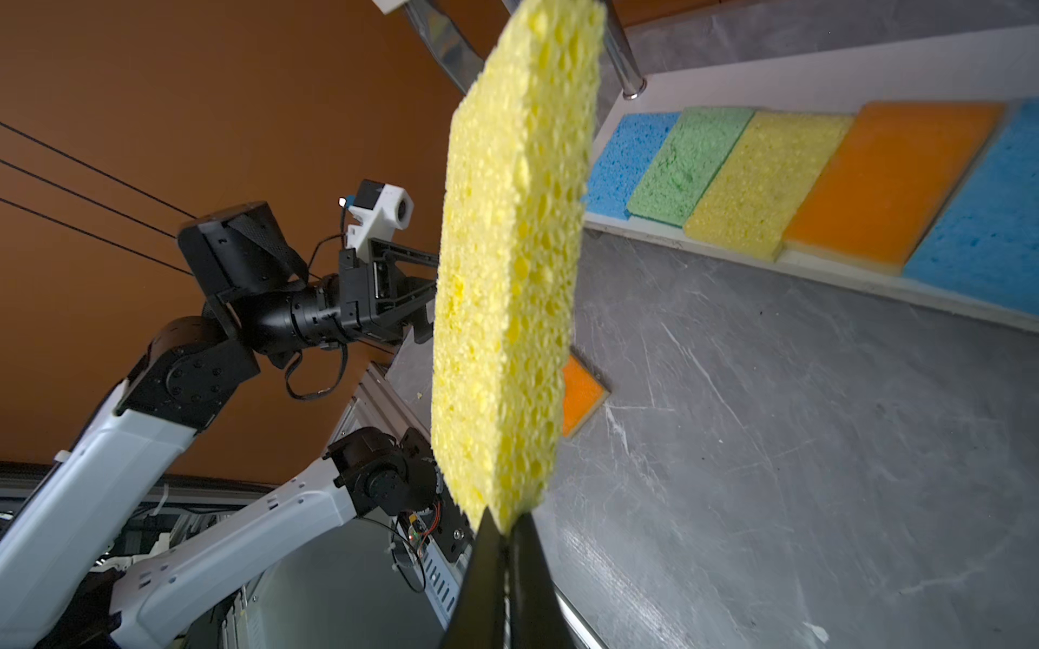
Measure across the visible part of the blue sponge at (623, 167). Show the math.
True size ≈ 12.3 cm
Opposite edges: (600, 214), (650, 113)
Size in the image = √((650 − 600)² + (214 − 113)²) = 113 px
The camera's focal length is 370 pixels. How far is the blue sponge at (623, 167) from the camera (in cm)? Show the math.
Distance = focal length × true size ÷ size in the image = 370 × 12.3 ÷ 113 = 40.3 cm
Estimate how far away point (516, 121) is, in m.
0.071
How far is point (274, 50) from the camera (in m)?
0.520
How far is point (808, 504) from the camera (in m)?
0.281
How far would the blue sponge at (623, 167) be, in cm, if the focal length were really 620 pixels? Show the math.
Distance = focal length × true size ÷ size in the image = 620 × 12.3 ÷ 113 = 67.5 cm
